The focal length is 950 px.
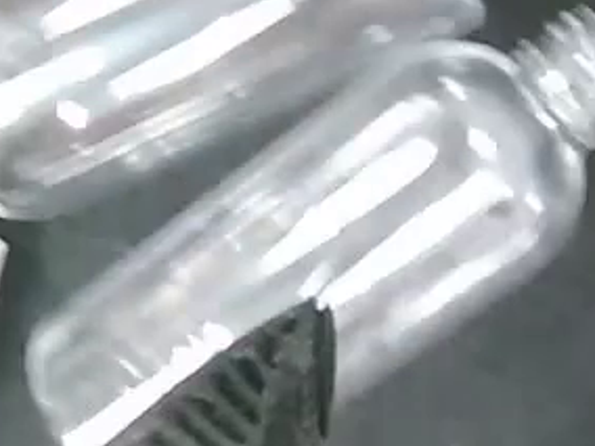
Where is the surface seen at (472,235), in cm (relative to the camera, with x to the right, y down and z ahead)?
(3.2, 0.2, 17.2)

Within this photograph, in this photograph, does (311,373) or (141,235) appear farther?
(141,235)

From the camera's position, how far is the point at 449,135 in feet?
0.547

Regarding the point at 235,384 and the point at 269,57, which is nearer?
the point at 235,384

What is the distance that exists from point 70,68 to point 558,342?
4.13 inches

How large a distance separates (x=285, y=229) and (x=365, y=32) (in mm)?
39

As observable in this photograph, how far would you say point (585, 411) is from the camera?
0.186m

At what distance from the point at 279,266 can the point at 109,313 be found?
0.035 metres

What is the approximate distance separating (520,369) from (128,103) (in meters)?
0.091

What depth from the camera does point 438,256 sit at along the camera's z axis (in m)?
0.174

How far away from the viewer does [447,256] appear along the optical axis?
6.84 inches

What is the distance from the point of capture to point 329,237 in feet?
0.578

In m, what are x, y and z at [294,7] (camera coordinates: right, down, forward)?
(-0.001, -0.037, 0.166)

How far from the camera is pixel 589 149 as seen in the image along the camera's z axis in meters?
0.172

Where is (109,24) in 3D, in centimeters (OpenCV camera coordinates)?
(-3.3, -3.5, 17.1)

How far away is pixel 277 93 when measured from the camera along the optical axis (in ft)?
0.572

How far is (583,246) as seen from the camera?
0.178m

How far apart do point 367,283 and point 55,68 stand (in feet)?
0.222

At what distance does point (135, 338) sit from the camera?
0.615 feet

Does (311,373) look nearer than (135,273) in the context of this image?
Yes
